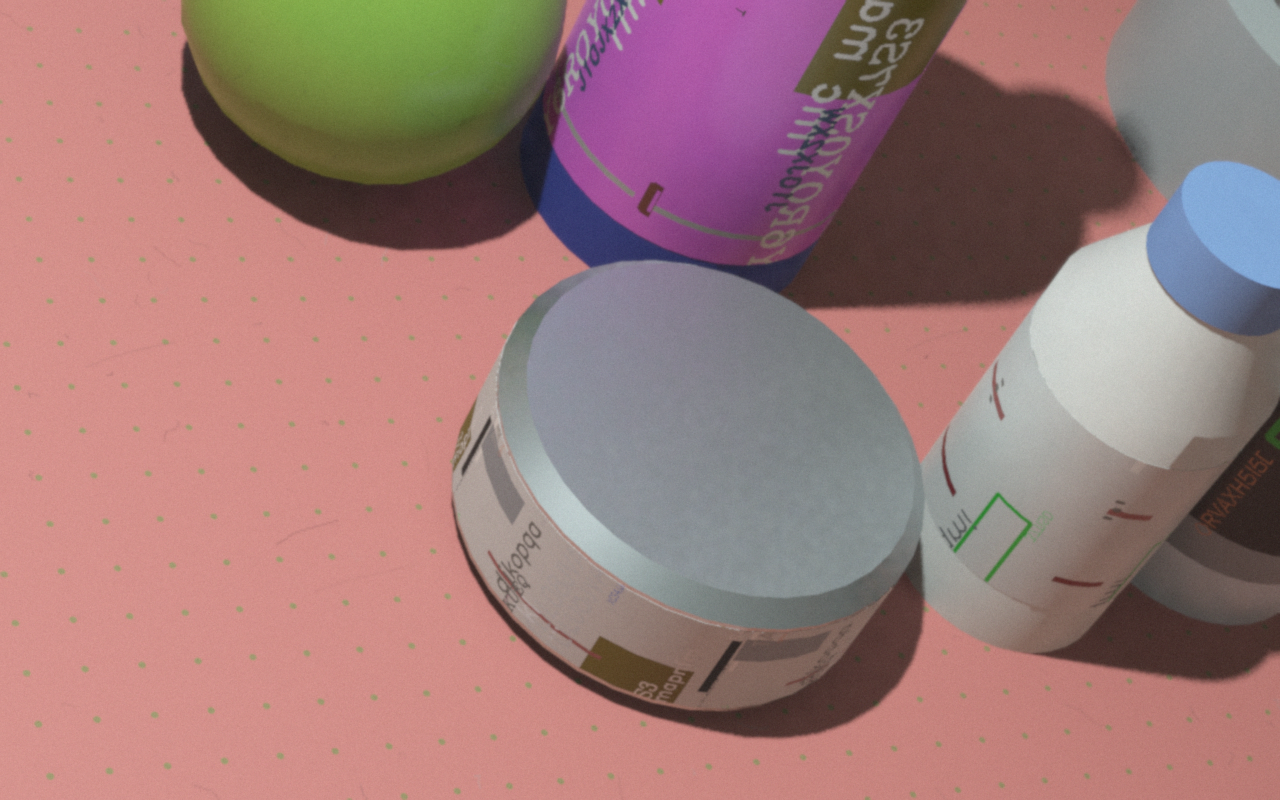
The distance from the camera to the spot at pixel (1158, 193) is 67.9 cm.
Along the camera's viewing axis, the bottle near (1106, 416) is 52.1 cm out.
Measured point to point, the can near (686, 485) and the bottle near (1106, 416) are 7.7 cm apart.
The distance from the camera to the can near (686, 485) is 51.6 cm.
